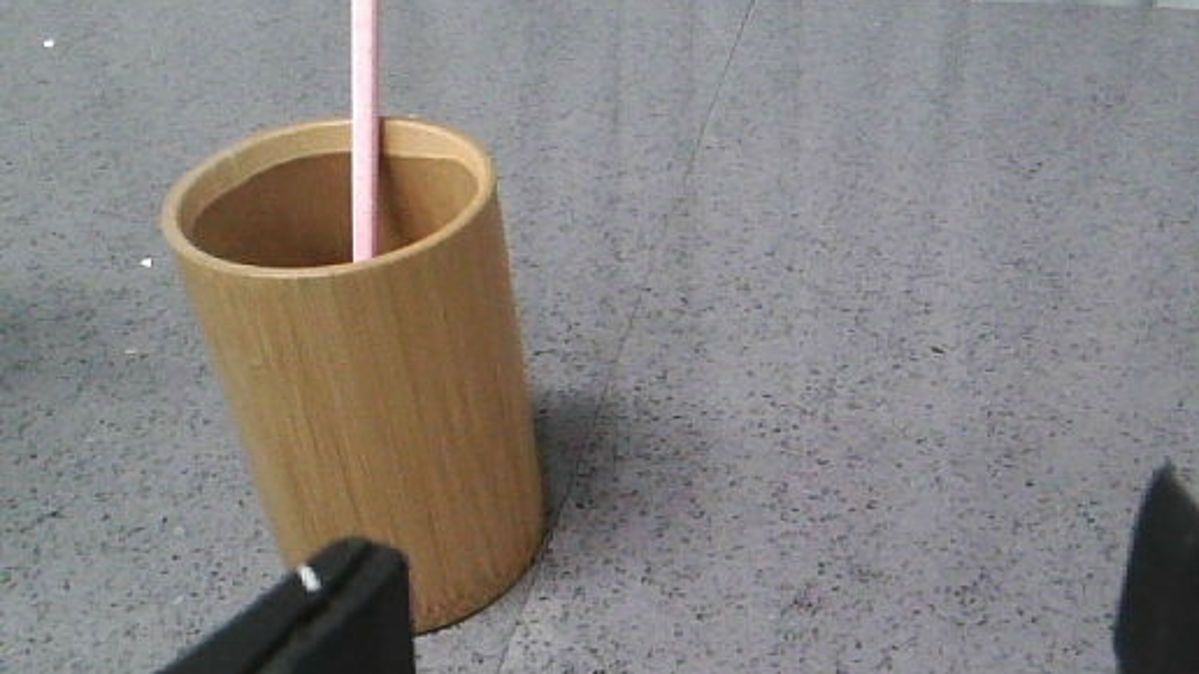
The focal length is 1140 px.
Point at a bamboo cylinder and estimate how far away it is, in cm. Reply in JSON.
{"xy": [375, 373], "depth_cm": 28.4}
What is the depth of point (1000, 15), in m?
0.71
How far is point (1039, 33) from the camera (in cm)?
68.8
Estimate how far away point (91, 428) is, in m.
0.41
